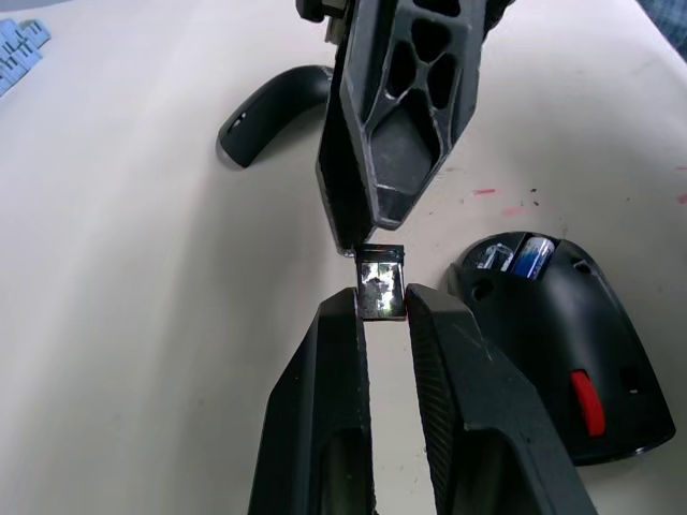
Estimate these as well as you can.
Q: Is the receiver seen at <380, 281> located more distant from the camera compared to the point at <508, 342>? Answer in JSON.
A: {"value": false}
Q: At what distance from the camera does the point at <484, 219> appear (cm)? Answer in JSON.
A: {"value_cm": 22.4}
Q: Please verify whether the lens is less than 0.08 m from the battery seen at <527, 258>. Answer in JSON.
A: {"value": false}
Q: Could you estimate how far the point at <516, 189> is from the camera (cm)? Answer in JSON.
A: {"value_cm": 23.0}
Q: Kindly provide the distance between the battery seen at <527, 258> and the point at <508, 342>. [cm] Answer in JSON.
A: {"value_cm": 3.9}
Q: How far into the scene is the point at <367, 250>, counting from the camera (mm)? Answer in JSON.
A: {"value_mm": 104}
